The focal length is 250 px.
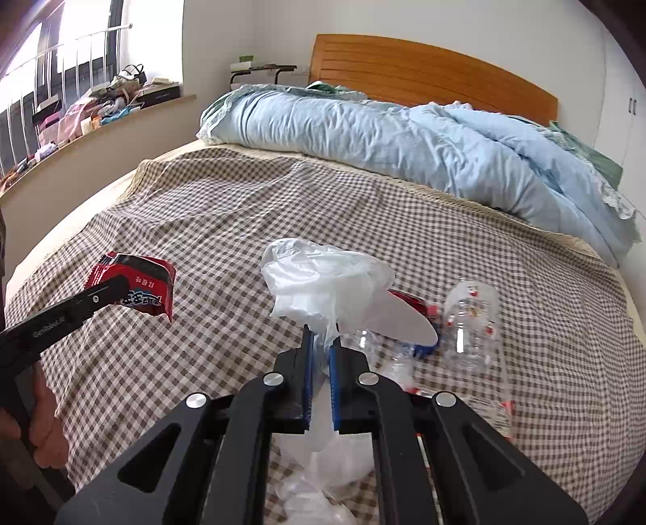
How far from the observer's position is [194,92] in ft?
3.86

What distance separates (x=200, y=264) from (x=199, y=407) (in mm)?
267

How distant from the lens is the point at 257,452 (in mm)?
48

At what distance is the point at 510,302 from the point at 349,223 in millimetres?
295

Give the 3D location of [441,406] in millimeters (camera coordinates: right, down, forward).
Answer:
(37, 43, 63)

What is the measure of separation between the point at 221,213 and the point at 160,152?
1.32 metres

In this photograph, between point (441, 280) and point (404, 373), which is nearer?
point (404, 373)

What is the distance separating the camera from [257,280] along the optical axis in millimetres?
285

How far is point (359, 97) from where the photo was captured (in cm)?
95.8

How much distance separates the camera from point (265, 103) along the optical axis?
0.63 m

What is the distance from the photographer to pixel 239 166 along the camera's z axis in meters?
0.50

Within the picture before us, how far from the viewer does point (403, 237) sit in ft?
1.32

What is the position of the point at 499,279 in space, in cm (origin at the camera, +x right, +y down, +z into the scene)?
(29.4, 1.9, 33.5)

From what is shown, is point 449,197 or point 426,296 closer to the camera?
point 426,296

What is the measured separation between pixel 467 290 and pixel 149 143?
1.65 meters

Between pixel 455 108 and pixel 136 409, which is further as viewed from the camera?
pixel 455 108

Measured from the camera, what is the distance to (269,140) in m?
0.64

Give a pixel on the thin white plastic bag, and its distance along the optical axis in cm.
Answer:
(323, 279), 13.7 cm
